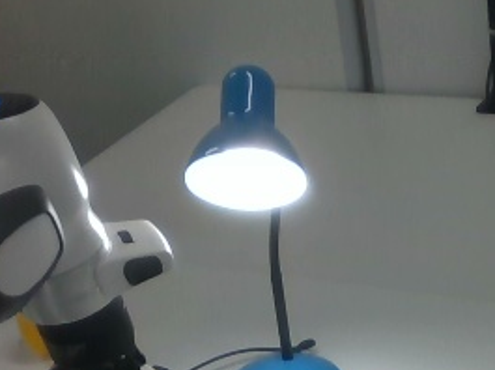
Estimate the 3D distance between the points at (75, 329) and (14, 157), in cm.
16.5
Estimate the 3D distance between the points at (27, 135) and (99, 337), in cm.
18.9
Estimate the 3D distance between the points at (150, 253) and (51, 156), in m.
0.121
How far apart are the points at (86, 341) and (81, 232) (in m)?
0.098
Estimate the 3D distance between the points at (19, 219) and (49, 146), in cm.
7.0
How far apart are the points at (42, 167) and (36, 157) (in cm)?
0.8
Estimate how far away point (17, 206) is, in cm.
81.1
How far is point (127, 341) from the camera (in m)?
0.967
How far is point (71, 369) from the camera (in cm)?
95.5
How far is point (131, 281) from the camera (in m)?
0.931
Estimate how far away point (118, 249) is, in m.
0.922
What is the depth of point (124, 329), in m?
0.961
